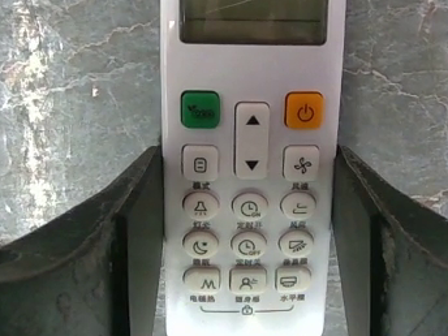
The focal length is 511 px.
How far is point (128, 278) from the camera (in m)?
0.079
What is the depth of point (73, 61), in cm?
14.5
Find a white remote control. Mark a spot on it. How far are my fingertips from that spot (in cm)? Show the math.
Where the fingertips would meet: pixel (248, 157), depth ~ 14.9 cm
White remote control: pixel (252, 81), depth ~ 12.8 cm
Forward = object depth - fingertip depth = 12.8 - 14.9 = -2.1 cm
Right of the fingertips ~ 0.1 cm
Down from the fingertips ~ -2.2 cm
Total distance = sqrt(forward**2 + right**2 + down**2) = sqrt((-2.1)**2 + 0.1**2 + (-2.2)**2) = 3.0 cm
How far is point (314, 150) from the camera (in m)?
0.133
